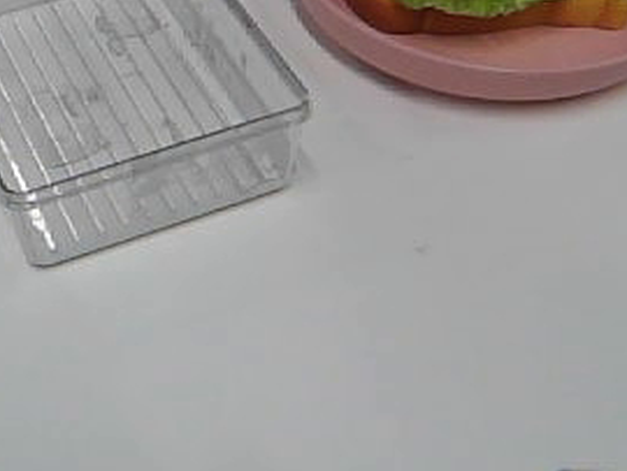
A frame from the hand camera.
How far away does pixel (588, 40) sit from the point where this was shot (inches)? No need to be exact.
23 in

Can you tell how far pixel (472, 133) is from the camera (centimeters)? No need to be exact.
54 cm

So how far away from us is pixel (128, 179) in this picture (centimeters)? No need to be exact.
45 cm

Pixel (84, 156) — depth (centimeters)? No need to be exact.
51 cm

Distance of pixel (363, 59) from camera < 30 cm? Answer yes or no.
no

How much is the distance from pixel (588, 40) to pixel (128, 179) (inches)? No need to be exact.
10 in

